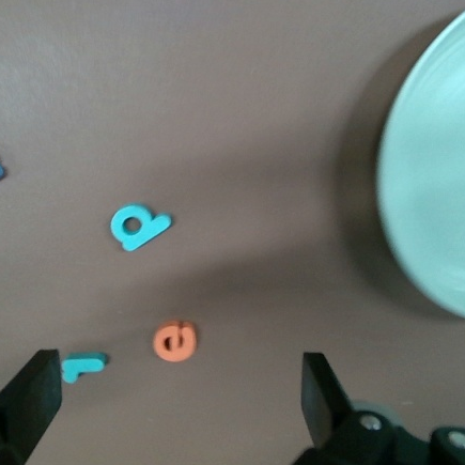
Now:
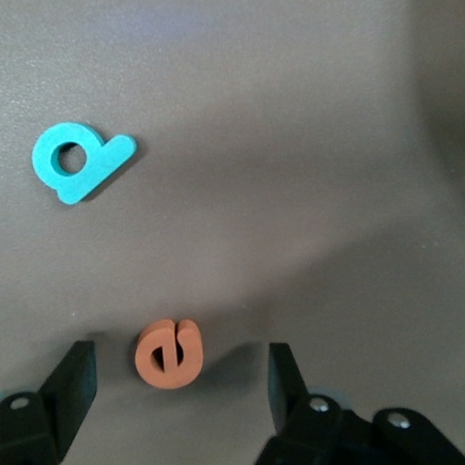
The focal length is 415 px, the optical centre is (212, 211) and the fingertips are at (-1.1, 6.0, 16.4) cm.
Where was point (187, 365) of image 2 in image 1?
[186, 347]
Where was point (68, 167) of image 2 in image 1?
[130, 230]
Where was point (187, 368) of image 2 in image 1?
[186, 349]
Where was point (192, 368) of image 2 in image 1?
[189, 349]
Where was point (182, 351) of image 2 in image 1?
[183, 339]
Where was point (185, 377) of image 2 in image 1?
[184, 355]
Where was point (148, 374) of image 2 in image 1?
[161, 352]
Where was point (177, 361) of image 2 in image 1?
[180, 345]
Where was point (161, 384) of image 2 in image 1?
[169, 358]
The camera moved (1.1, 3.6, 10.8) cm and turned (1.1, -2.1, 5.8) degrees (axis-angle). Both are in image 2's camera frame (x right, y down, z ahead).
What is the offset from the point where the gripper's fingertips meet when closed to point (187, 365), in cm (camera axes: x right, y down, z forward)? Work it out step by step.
Same point in image 1: (186, 347)
Lens distortion: small, but there's too little parallax to triangulate reliably
Depth by eye ~ 15.6 cm
Right of the camera = (x - centre x) * depth / focal length = (187 - 212) * 15.6 / 415 = -0.9 cm
Down from the camera = (y - centre y) * depth / focal length = (365 - 211) * 15.6 / 415 = 5.8 cm
Offset = (right, down, depth) - fingertips = (-0.9, 5.8, 15.6) - (-1.1, 6.0, 16.4) = (0.2, -0.2, -0.8) cm
If I closed now, would that point be between the fingertips? yes
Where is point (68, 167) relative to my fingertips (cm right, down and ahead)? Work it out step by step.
Same point in image 1: (130, 230)
Lens distortion: small
Without the rotation = (130, 230) rotated by (-1.1, 2.1, -5.8) degrees = (148, 245)
Shift in x = 148 - 68 = 80 px
Pixels from centre = 148 - 212 = -64 px
Depth = (focal length * move right - pixels from centre * move ahead) / shift = (415 * 1.1 - (-64) * 10.8) / 80 = (456.5 - (-691.2)) / 80 = 1147.7 / 80 = 14.3 cm
Right of the camera = (x - centre x) * depth / focal length = (68 - 212) * 14.3 / 415 = -5.0 cm
Down from the camera = (y - centre y) * depth / focal length = (167 - 211) * 14.3 / 415 = -1.5 cm
Offset = (right, down, depth) - fingertips = (-5.0, -1.5, 14.3) - (-1.1, 6.0, 16.4) = (-3.9, -7.5, -2.1) cm
If I closed now, would that point be between the fingertips? no
